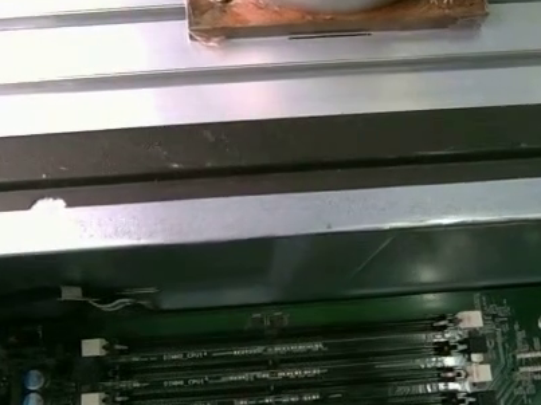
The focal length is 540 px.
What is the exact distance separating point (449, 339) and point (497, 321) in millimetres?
27

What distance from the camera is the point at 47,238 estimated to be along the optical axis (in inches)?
3.02

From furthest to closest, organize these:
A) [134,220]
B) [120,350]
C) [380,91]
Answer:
1. [380,91]
2. [120,350]
3. [134,220]

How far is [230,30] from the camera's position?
0.279m

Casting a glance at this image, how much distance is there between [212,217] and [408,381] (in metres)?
0.165

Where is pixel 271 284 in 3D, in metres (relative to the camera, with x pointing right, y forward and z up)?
(0.000, 0.187, -0.029)

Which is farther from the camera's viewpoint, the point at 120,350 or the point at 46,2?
the point at 46,2

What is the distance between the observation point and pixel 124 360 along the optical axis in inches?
8.21

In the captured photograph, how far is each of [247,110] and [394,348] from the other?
13.4cm

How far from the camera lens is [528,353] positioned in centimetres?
22.2

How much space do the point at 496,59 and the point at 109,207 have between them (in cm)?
26.3

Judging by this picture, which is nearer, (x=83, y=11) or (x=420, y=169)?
(x=420, y=169)

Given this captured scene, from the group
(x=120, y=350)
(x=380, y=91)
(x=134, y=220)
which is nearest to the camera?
(x=134, y=220)

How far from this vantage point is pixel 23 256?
0.079 meters

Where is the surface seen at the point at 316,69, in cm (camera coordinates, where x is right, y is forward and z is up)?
(2.3, 28.1, 6.8)

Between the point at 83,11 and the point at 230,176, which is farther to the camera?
the point at 83,11

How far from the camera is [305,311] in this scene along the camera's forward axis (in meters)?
0.221

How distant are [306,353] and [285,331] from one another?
0.012 meters

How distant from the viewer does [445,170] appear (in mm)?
83

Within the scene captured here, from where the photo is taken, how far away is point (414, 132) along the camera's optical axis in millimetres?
83

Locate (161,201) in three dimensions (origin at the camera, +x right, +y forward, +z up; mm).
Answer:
(-16, 79, 0)

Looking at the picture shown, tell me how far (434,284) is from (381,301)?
2.3 centimetres

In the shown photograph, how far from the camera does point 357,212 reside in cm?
8.0
